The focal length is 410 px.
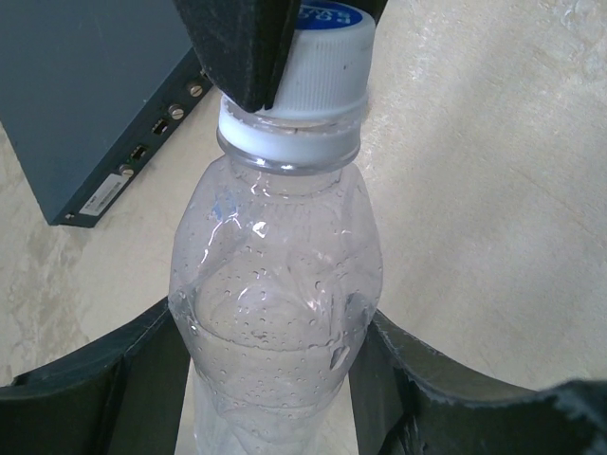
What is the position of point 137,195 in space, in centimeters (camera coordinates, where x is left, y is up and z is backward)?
(14.8, 2.8, -36.2)

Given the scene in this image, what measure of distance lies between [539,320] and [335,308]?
0.185 metres

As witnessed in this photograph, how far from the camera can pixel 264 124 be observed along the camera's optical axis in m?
0.078

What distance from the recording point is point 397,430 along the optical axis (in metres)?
0.077

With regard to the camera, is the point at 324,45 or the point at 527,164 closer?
the point at 324,45

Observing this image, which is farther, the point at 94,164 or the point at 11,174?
the point at 11,174

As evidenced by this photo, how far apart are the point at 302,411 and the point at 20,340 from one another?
42.9cm

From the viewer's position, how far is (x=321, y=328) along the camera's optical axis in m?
0.092

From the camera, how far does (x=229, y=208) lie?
87 millimetres

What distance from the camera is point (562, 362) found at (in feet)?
0.725

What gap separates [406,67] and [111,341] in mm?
250

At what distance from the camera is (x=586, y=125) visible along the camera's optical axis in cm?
22.7

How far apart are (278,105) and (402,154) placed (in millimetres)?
206

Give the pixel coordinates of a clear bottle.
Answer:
[273, 284]

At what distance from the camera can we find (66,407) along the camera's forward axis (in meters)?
0.059

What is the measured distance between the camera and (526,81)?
242mm

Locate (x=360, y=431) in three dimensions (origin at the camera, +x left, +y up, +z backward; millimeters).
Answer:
(-16, -57, -114)

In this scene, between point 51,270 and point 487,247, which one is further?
point 51,270
